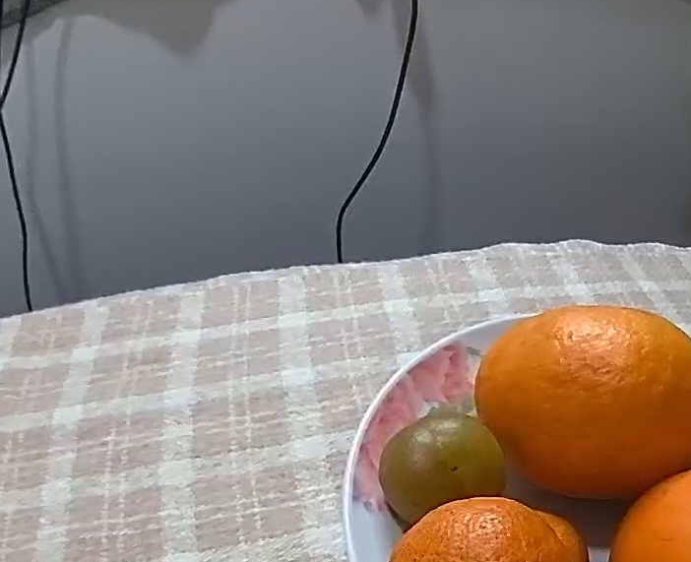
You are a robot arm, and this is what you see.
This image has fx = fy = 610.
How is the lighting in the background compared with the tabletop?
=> Dimmer, with visible shadows
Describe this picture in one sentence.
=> A flower-patterned white plate holding orange fruits and a smaller green-brown fruit sits on a checked cloth, with black cables hanging in front of a grey background.
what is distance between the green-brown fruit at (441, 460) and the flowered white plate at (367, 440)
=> 1.3 in
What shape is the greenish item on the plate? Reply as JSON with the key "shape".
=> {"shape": "round"}
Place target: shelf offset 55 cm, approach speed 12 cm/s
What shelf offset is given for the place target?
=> The shelf offset given is 55 cm.
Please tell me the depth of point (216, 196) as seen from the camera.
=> 17.6 in
